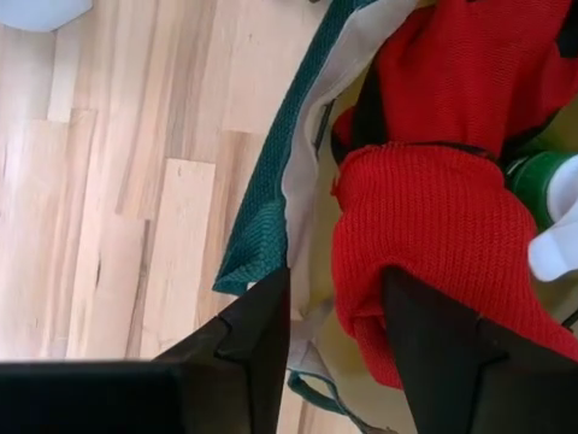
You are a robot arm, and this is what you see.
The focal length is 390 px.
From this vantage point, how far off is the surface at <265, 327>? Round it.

7 centimetres

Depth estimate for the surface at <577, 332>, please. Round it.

14 centimetres

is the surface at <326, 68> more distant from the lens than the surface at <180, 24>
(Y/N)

N

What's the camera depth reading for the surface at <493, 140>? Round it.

13 centimetres

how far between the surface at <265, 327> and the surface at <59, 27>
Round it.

37 centimetres

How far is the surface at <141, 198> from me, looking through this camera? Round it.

31 centimetres

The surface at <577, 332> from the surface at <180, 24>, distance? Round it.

32 centimetres

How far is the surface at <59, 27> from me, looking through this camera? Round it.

33 centimetres

